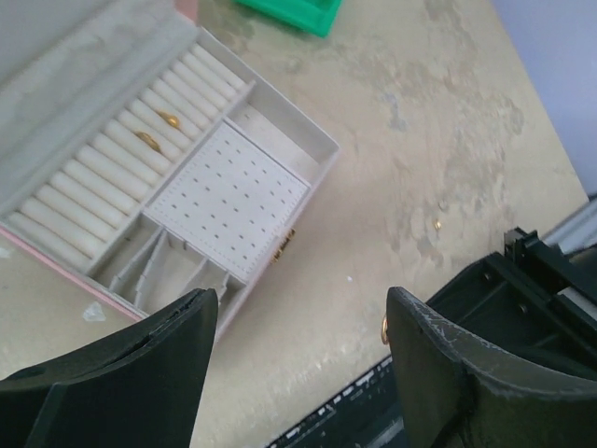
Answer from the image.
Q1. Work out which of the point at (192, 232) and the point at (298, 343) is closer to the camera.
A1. The point at (192, 232)

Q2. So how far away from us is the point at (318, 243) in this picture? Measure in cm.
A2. 44.5 cm

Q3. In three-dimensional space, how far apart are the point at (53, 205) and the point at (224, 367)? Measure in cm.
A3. 19.7 cm

